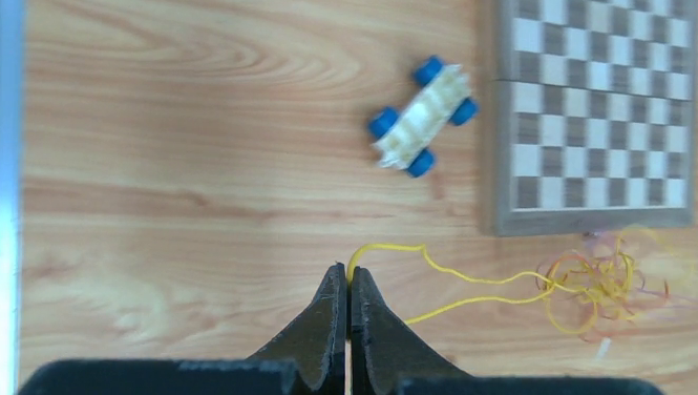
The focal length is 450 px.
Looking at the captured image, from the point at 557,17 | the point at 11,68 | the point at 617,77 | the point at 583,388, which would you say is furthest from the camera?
the point at 617,77

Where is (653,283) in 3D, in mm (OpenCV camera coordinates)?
(366, 103, 532)

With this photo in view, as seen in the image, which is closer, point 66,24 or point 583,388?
point 583,388

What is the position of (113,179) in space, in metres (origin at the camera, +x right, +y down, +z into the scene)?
(-0.166, -0.013, 0.322)

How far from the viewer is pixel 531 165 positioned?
0.431m

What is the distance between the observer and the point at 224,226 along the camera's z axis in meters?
0.350

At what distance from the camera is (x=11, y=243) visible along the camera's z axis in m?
0.300

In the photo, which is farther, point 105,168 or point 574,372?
point 574,372

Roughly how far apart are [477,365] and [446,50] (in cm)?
30.2

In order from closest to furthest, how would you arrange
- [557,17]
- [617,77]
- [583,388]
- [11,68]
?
[583,388], [11,68], [557,17], [617,77]

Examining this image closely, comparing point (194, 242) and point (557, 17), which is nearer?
point (194, 242)

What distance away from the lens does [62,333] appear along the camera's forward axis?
309 millimetres

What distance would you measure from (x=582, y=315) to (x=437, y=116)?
0.286 metres

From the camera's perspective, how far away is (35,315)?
30.3cm

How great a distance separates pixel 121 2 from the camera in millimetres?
326

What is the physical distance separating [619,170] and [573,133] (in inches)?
2.97

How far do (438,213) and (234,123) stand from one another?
0.647 feet

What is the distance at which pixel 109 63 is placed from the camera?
0.323m

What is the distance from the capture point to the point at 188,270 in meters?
0.340

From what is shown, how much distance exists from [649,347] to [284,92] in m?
0.517

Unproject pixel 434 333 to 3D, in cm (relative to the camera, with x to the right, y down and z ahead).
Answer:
(8.0, 12.8, 41.9)

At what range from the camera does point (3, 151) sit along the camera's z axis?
0.302 meters

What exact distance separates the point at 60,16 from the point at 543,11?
0.403 meters
